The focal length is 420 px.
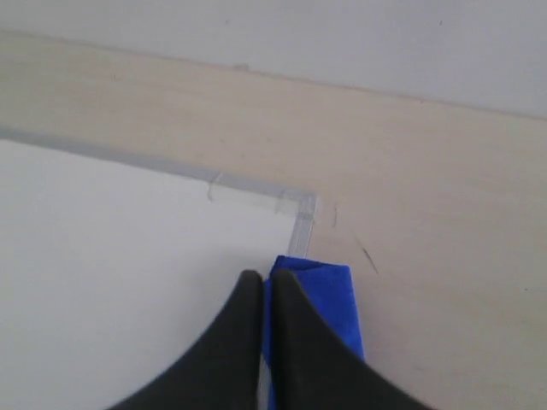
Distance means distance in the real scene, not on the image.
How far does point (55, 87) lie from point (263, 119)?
0.839 ft

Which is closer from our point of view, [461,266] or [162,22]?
[461,266]

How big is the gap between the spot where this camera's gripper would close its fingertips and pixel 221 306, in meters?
0.242

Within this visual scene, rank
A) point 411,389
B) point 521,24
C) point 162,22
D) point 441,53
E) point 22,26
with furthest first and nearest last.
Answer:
point 22,26
point 162,22
point 441,53
point 521,24
point 411,389

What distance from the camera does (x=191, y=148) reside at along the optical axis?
1.484 ft

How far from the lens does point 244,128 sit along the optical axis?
18.48 inches

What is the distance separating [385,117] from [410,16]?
0.350 ft

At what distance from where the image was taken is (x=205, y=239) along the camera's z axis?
385mm

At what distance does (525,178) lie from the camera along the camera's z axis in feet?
1.399

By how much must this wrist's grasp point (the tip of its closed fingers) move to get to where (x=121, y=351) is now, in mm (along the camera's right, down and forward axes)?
(-116, 96, 209)

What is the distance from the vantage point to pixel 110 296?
0.355 metres

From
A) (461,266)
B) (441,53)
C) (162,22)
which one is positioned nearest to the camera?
(461,266)

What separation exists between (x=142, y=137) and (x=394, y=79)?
0.957 ft

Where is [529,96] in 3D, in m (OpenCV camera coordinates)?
(0.278, -0.099, 0.461)

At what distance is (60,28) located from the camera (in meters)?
0.557

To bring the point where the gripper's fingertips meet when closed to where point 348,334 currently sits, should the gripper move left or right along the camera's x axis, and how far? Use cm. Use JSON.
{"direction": "right", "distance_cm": 5.3}

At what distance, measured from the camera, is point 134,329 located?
1.113 feet

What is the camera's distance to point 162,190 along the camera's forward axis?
418 mm

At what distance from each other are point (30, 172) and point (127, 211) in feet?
0.385

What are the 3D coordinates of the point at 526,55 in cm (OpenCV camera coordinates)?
(25.3, -13.2, 42.5)

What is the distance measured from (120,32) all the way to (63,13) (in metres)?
0.075

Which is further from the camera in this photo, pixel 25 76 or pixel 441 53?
pixel 25 76

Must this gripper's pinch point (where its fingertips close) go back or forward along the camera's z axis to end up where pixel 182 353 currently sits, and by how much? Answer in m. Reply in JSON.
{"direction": "forward", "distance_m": 0.208}

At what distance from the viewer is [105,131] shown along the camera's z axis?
1.531 feet

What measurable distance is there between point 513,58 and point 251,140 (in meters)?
0.280

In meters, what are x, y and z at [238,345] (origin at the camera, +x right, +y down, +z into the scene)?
(-0.006, 0.029, 0.078)

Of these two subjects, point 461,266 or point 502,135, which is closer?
point 461,266
